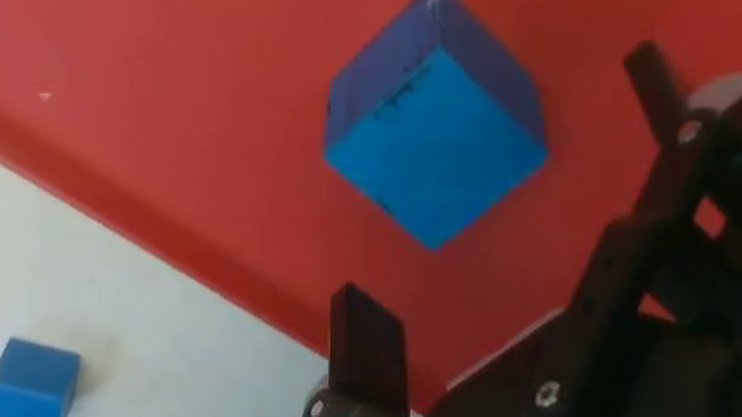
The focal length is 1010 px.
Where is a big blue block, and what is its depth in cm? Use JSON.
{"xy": [436, 132], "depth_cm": 29.8}
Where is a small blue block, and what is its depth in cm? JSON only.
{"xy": [32, 382], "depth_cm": 41.0}
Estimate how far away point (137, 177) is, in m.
0.370
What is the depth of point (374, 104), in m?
0.295
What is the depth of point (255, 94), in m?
0.347
